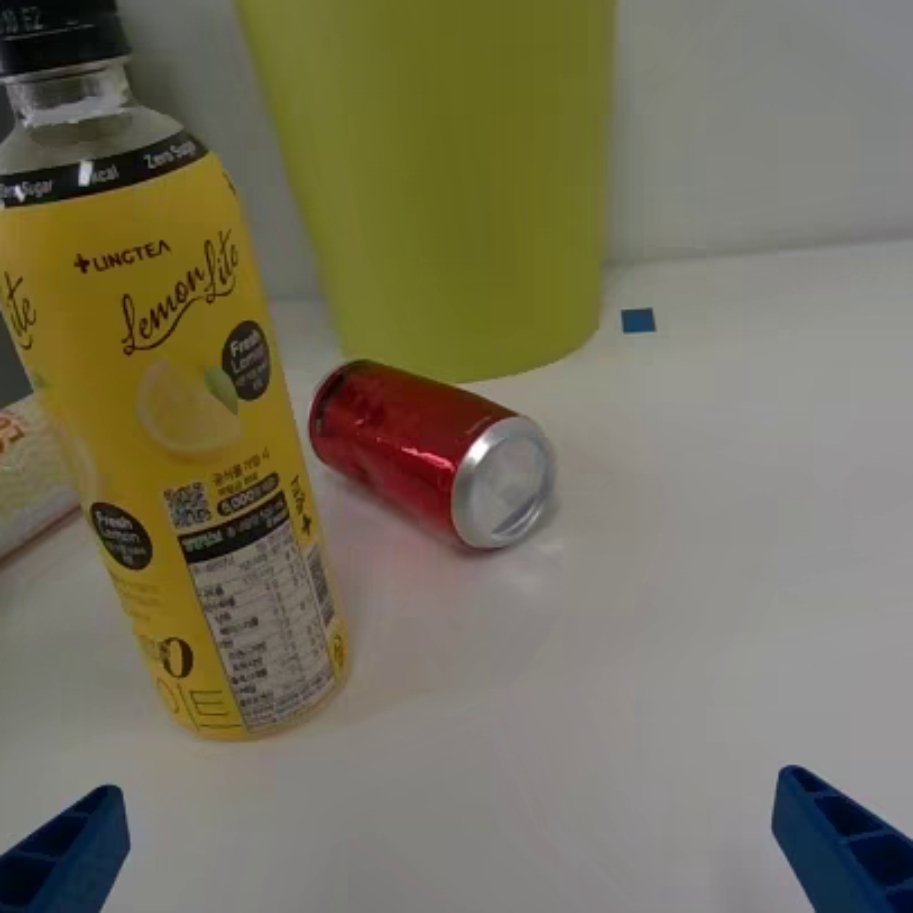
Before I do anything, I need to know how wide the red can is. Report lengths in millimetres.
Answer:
around 57mm
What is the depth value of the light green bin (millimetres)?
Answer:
around 390mm
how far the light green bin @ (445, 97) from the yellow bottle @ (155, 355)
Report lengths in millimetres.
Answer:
around 252mm
